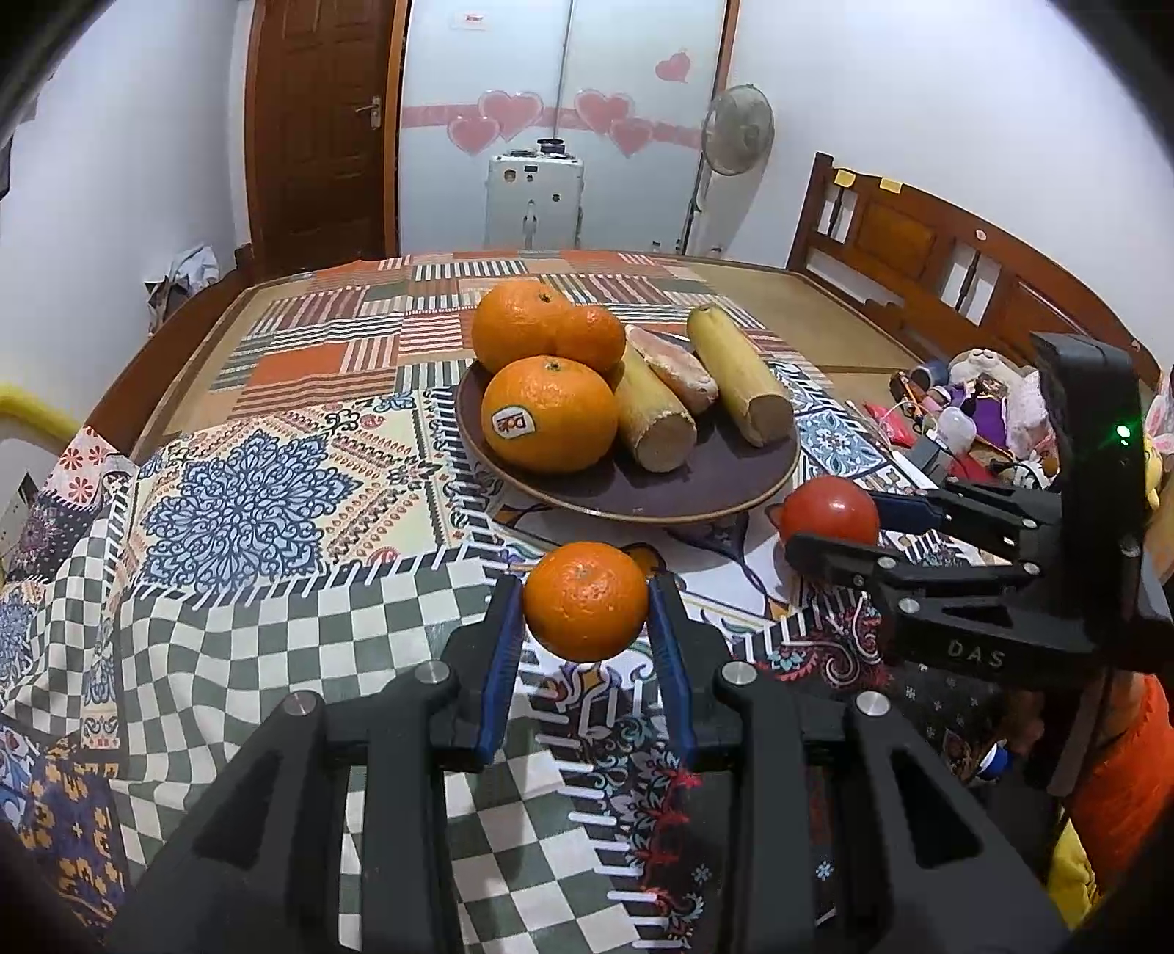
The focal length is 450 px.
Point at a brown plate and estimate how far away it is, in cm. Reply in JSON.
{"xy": [727, 475], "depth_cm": 22.5}
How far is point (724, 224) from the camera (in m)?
1.862
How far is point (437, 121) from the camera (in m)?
1.407
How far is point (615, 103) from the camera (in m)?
1.543
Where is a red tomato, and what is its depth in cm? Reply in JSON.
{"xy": [829, 505], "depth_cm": 17.6}
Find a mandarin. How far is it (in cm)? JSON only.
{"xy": [585, 597], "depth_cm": 10.8}
